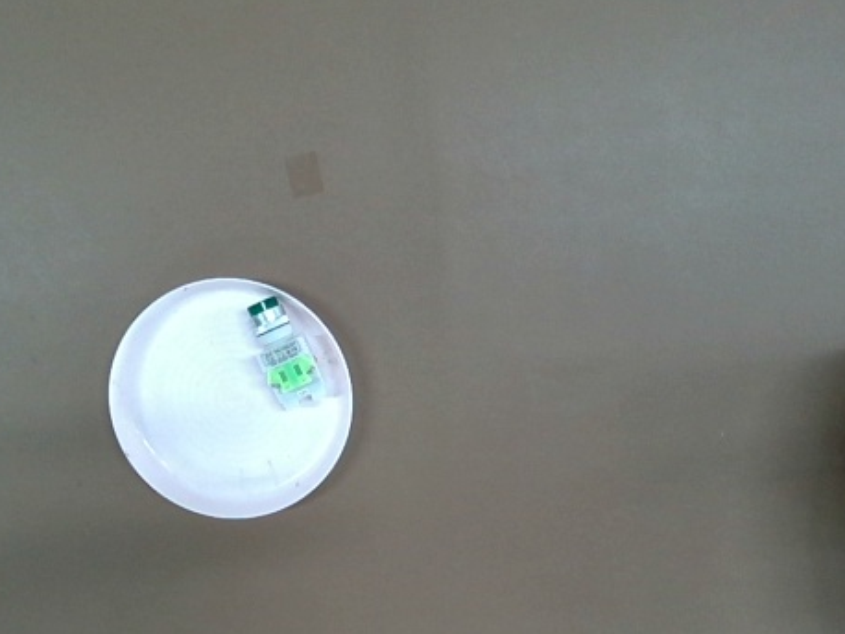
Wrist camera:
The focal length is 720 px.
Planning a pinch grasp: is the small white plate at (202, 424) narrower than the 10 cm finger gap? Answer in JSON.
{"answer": false}
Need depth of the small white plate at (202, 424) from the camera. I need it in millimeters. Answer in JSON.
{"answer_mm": 560}
